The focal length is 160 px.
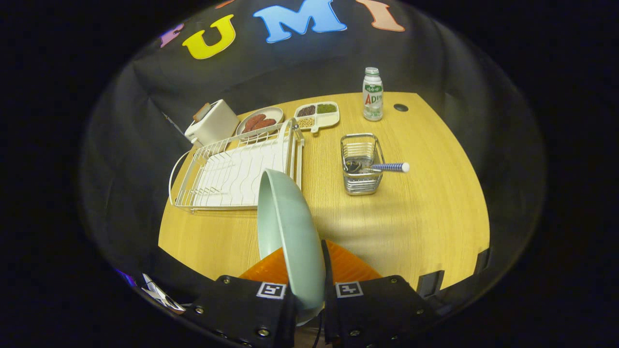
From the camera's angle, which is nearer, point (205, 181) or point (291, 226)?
point (291, 226)

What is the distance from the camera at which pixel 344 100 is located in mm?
543

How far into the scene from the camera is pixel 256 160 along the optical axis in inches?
17.52

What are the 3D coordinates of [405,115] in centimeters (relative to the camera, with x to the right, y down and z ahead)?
(30.9, -25.1, 42.8)

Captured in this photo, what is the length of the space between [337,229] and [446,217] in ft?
0.786

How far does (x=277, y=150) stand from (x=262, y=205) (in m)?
0.272

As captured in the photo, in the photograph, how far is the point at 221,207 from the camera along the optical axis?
1.083ft

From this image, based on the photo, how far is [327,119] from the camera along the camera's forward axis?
1.544 ft

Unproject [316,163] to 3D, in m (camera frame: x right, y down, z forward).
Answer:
(0.007, -0.050, 0.395)

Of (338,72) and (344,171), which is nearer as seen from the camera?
(344,171)

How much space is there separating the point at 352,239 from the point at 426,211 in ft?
0.550

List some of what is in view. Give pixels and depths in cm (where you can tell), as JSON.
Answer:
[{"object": "white dish rack", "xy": [232, 171], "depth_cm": 44.4}, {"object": "wire basket", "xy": [360, 164]}, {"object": "pale green plate", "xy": [288, 232], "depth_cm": 8.5}, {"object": "spoon", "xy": [384, 167], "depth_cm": 22.8}]

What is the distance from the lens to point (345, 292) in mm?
57

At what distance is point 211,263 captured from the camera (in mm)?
291

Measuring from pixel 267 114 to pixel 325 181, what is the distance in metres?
0.437

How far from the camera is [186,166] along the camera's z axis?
588mm

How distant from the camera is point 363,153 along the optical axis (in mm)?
329
